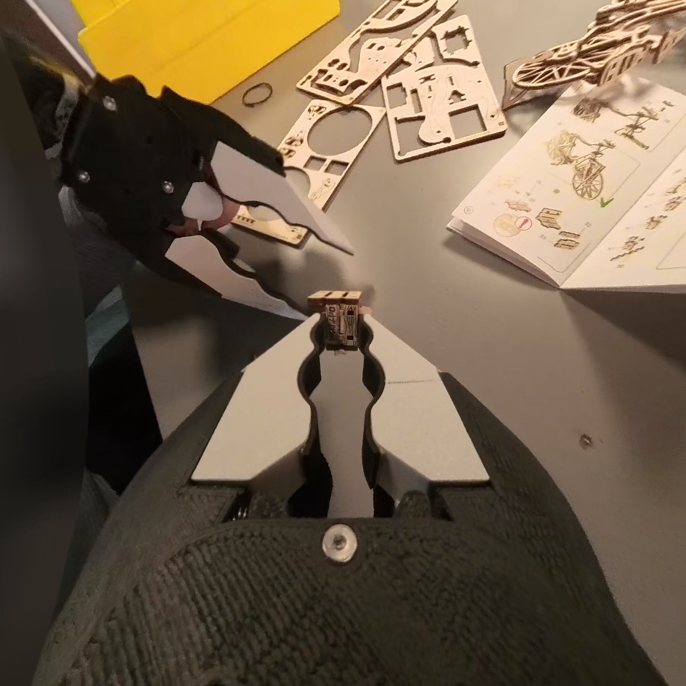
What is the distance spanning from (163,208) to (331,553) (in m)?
0.20

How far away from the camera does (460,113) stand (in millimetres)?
255

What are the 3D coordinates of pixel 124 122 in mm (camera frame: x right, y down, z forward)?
(-115, -116, 151)

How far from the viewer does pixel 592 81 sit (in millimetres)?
198

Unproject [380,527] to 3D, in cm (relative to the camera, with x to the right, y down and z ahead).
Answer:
(0.7, 3.3, 5.2)

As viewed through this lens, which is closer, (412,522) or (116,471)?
(412,522)

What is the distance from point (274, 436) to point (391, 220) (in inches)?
8.37

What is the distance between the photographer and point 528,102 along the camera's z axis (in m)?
0.24

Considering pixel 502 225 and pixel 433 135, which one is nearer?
pixel 502 225

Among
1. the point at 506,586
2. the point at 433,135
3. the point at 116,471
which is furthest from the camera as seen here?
the point at 116,471

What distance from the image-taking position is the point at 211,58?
1.082 ft

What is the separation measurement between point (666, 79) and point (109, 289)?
1.625 ft

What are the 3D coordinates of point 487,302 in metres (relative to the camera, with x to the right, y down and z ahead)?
(0.098, -0.028, 0.195)

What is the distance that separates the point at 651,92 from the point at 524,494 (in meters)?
0.31

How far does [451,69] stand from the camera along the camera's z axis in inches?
10.71

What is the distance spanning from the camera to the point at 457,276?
206 millimetres

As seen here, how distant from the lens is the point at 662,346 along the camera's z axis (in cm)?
16.2

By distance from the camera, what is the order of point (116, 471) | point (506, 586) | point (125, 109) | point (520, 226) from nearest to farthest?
1. point (506, 586)
2. point (125, 109)
3. point (520, 226)
4. point (116, 471)

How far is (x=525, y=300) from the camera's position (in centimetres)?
18.9

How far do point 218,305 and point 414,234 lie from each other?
17.5cm

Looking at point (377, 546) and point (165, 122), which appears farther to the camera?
point (165, 122)

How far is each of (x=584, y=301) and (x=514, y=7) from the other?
1.050 ft

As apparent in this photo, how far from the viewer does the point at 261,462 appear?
0.222ft
